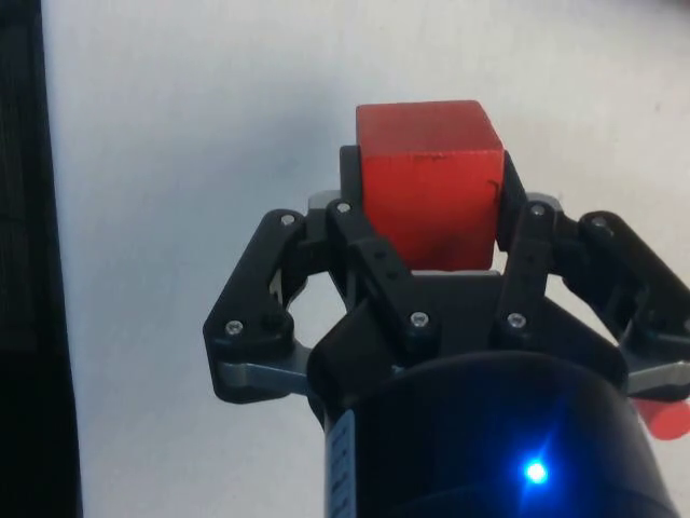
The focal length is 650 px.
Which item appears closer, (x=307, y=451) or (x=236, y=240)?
(x=236, y=240)

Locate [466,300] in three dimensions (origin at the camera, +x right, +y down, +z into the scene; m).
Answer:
(0.028, 0.007, 0.152)

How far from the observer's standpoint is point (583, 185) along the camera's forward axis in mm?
390

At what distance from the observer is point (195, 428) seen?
47.8 centimetres

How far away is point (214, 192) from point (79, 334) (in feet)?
0.459

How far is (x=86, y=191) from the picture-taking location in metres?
0.386

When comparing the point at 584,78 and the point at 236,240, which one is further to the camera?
the point at 236,240

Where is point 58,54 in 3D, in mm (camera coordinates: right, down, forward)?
(-151, -113, 347)

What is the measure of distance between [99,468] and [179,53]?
1.038 ft

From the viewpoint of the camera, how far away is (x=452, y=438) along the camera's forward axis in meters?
0.108

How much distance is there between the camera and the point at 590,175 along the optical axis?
1.269ft

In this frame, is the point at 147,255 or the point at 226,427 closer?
the point at 147,255

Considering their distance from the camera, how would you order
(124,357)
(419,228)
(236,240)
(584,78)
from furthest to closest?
(124,357) → (236,240) → (584,78) → (419,228)

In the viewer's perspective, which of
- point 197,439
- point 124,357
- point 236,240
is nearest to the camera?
point 236,240

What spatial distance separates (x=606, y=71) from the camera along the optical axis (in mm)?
357

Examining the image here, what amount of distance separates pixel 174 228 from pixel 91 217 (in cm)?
4.8

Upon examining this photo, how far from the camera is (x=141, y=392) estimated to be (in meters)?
0.460

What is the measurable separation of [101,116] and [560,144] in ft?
0.844

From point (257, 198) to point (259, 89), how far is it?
0.064 m

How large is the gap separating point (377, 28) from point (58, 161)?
194 mm

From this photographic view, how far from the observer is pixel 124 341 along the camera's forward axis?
1.440ft

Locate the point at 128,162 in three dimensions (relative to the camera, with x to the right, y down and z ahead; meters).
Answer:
(-0.125, -0.062, 0.377)

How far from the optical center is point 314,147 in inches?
14.76
